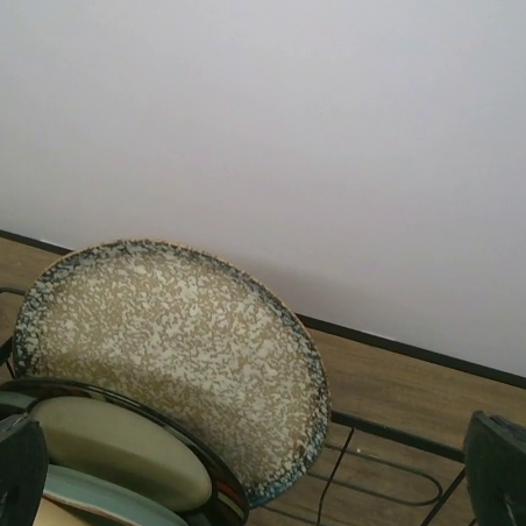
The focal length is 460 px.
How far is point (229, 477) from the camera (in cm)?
31.3
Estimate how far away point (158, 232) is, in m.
0.662
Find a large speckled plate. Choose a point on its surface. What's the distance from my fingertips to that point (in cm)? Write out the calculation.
Where the fingertips would meet: at (254, 443), depth ≈ 9.5 cm
Large speckled plate: at (157, 322), depth ≈ 36.1 cm
Ahead = object depth - fingertip depth = 36.1 - 9.5 = 26.6 cm
Right of the fingertips ≈ -7.2 cm
Down from the fingertips ≈ 0.0 cm
Total distance = sqrt(ahead^2 + right^2 + down^2) = sqrt(26.6^2 + (-7.2)^2 + 0.0^2) = 27.6 cm
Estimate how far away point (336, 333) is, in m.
0.660
